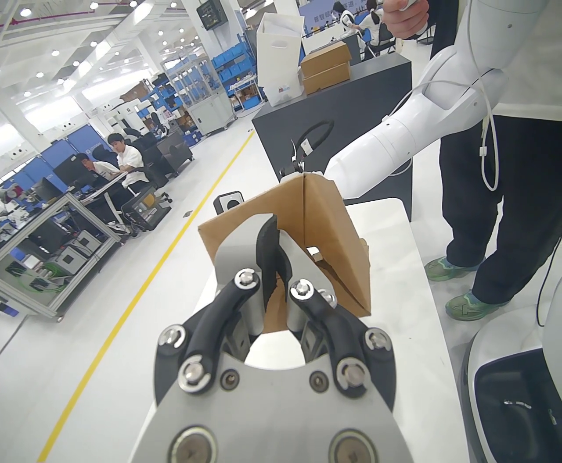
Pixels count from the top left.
1. In this picture, how far from the camera is pixel column 106, row 43 in feet? Round it. Number only.
16
2. Which is further into the scene, pixel column 195, row 237 or pixel column 117, row 99?
pixel column 117, row 99
3. Give me the range from the camera to pixel column 82, row 335. Measure in feet. Round it. Number only.
6
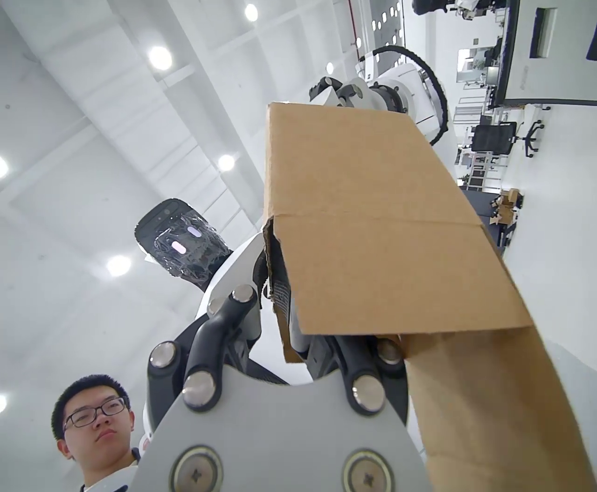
4. In this picture, how far from the camera is pixel column 475, row 167 in feet? Round it. Number only.
16
5. Which is further into the scene, pixel column 318, row 313 or pixel column 339, row 204?
pixel column 339, row 204
6. Give me the range from the camera to pixel column 154, row 7. Measure in feet. Round it. Number only.
10
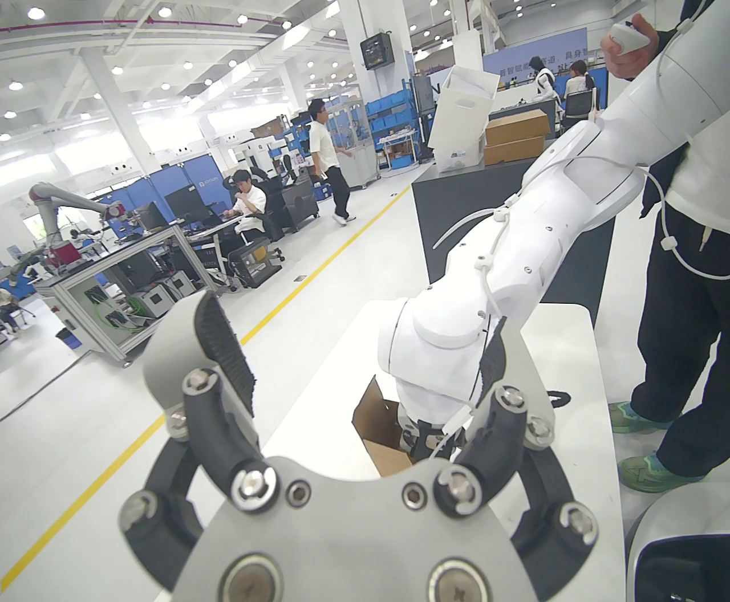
7. In this picture, how far from the camera is pixel column 598, row 294 in feet? Round it. Number only.
4
8. Which is further into the scene, pixel column 633, row 271 or pixel column 182, row 85?
pixel column 182, row 85
9. Give me the range from the camera to pixel column 278, row 432. Measure in feet. Round it. Number only.
2
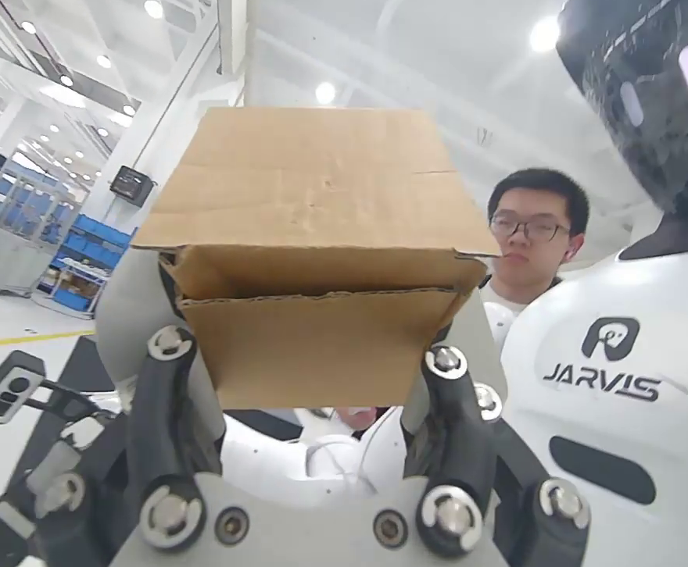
10. In this picture, how far from the camera is pixel column 1, row 476 in feet? Round it. Number only.
5
11. Which is further into the scene, pixel column 130, row 75 or pixel column 520, row 487?
pixel column 130, row 75
12. Give me the range from the camera to pixel column 13, row 443. Measure in feet. Round it. Number only.
6
